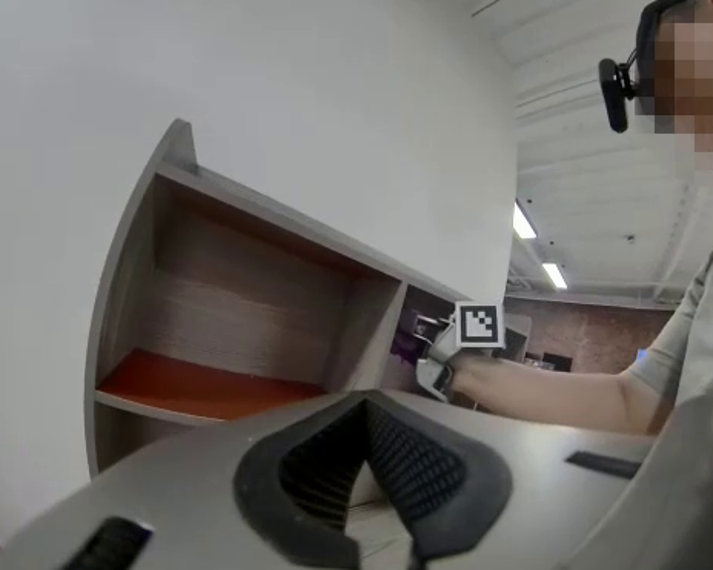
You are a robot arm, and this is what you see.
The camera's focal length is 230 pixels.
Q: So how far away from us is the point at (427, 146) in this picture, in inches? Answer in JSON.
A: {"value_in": 20.6}
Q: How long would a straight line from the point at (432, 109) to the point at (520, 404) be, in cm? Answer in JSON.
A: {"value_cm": 69.8}
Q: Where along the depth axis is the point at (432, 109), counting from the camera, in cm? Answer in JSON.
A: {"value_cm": 52.8}
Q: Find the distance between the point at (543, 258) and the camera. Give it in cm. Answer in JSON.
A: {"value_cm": 350.1}
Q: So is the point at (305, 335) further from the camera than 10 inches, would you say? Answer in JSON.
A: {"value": true}
